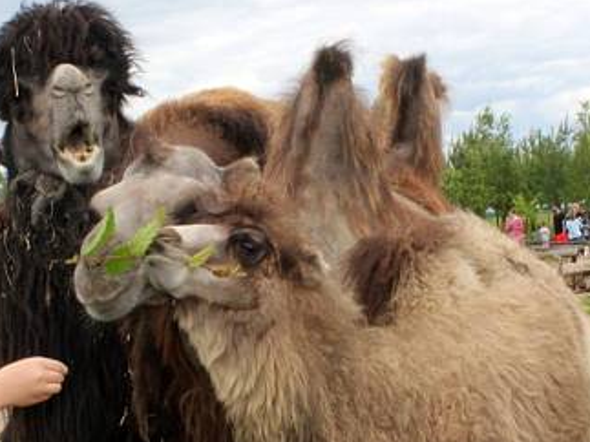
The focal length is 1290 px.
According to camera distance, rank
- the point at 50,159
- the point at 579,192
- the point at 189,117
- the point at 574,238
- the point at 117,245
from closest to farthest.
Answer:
the point at 117,245 → the point at 50,159 → the point at 189,117 → the point at 574,238 → the point at 579,192

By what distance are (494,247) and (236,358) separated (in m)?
1.73

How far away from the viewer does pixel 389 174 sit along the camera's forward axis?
523 cm

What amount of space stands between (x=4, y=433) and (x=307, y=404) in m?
1.32

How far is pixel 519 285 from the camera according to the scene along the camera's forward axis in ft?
15.3

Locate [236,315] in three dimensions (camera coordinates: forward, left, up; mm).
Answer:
(3413, 156, -250)

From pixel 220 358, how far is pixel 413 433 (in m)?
0.65

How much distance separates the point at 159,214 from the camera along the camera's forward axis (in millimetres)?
3355

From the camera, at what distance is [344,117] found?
4.66 metres

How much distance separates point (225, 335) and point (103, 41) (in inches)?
51.1

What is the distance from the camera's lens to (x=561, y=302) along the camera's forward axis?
191 inches

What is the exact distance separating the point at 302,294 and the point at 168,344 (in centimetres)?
41

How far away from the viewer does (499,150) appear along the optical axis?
153 feet

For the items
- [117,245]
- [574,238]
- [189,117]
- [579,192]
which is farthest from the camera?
[579,192]

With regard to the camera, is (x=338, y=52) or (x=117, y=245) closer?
(x=117, y=245)

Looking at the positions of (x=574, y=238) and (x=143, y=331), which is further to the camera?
(x=574, y=238)

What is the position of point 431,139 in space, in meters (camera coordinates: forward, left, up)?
(5.46, -0.58, 0.34)

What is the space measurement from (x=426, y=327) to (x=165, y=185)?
95cm

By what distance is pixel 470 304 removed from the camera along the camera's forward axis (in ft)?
14.0

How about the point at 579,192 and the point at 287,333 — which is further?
the point at 579,192

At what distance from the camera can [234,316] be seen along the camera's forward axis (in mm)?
3411

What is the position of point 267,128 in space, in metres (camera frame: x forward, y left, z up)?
(4.98, 0.11, 0.35)

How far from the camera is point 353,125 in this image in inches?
183
